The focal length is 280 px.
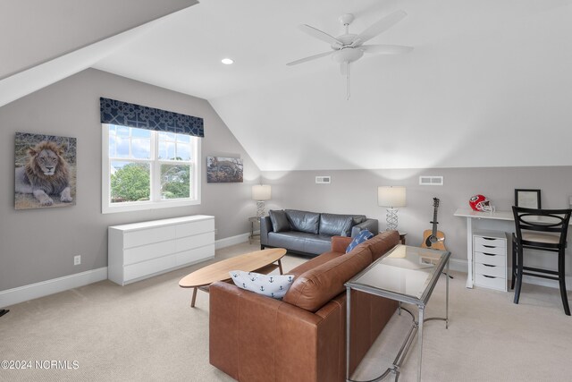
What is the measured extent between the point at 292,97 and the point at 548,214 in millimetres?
3480

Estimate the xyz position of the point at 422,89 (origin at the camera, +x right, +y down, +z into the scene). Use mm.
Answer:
(1713, -1281, 3494)

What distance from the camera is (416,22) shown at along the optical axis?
2.56 meters

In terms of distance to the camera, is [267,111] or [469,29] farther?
[267,111]

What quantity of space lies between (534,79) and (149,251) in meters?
5.06

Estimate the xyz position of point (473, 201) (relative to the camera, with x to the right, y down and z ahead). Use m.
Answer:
(2.66, 0.15, 3.95)

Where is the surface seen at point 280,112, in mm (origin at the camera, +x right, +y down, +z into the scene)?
(-100, -1354, 4785)

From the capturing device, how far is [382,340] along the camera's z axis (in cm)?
244

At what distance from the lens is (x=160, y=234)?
400 cm

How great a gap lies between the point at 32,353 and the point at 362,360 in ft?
8.70

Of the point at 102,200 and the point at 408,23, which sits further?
the point at 102,200

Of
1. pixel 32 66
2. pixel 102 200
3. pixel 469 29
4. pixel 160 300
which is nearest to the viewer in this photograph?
pixel 32 66

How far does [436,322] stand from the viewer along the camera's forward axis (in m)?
2.71

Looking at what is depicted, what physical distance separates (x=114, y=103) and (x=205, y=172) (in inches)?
71.8

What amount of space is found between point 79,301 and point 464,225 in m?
5.23

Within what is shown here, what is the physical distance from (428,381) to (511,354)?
88 centimetres

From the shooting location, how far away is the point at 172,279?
3.89 metres

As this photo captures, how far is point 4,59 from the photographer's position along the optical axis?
57.6 inches

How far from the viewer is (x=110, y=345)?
237 centimetres

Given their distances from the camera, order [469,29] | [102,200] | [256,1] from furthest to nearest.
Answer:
1. [102,200]
2. [469,29]
3. [256,1]

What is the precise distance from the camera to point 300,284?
5.48 feet

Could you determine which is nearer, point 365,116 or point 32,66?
point 32,66

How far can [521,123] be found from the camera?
11.1 ft
